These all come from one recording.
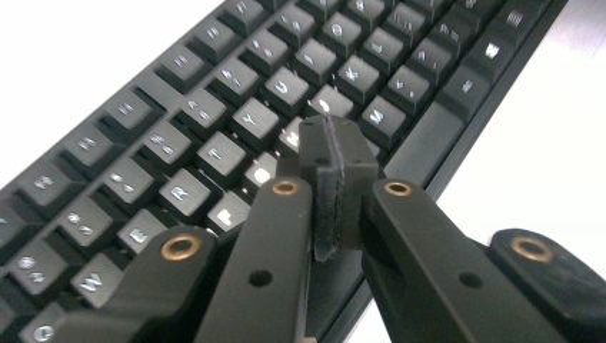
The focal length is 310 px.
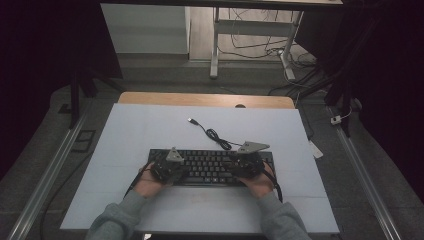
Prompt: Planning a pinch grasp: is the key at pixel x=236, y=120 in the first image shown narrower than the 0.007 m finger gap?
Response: No.

